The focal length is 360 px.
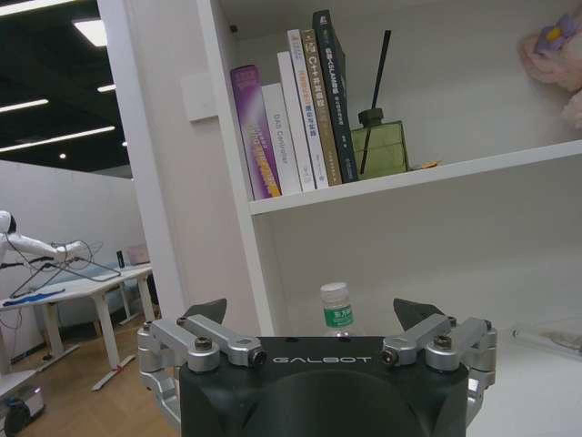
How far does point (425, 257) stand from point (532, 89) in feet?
1.277

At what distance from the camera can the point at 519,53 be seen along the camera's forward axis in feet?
2.273

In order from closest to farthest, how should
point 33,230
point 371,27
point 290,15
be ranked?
point 290,15 → point 371,27 → point 33,230

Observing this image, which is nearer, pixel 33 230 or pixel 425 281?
pixel 425 281

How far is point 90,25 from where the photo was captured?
13.056ft

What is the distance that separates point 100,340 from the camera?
3.694m

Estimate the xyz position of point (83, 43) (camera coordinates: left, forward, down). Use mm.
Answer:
(2646, 4495, -2280)

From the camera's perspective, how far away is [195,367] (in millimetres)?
130

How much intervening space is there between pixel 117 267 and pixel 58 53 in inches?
115.66

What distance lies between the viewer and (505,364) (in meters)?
0.606

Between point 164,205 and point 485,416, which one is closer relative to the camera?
point 485,416

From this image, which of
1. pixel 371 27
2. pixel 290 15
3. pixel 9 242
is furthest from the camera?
pixel 9 242

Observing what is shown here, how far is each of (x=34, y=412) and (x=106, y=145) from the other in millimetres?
4312

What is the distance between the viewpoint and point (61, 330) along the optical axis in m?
3.877

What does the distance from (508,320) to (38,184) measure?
15.182 feet

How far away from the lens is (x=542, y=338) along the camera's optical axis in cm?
64.0

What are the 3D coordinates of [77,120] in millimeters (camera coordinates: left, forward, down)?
(3322, 5504, -1591)

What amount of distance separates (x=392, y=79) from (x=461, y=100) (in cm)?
14.3

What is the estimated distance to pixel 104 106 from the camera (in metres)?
5.293

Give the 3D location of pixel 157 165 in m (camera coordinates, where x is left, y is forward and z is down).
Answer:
(0.275, 0.731, -0.119)

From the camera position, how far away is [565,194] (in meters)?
0.705

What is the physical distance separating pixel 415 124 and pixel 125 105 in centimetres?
58.1
